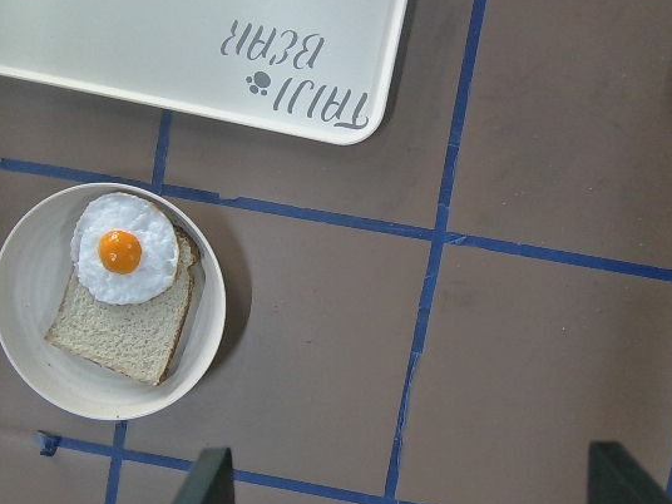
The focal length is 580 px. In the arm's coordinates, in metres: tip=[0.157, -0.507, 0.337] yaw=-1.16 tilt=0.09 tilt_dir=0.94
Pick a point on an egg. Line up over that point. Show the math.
Egg: at (126, 252)
Going straight down, the gripper lands at: (398, 310)
Error right in the image ≈ -0.219 m
Error up in the image ≈ 0.053 m
Image right, in the arm's axes = (cos(yaw), sin(yaw)) = (cos(-1.16), sin(-1.16)) = (0.399, -0.917)
Image up, in the arm's axes = (-sin(yaw), cos(yaw)) = (0.917, 0.399)
Move = error right × image right + error up × image up = -0.219 × (0.399, -0.917) + 0.053 × (0.917, 0.399) = (-0.039, 0.222) m
Goal = tip + move = (0.157, -0.507) + (-0.039, 0.222) = (0.118, -0.285) m
Length of the move = √((-0.039)² + 0.222²) = 0.225 m
Lined up already (within 0.02 m)? 0.225 ≥ 0.02, so no
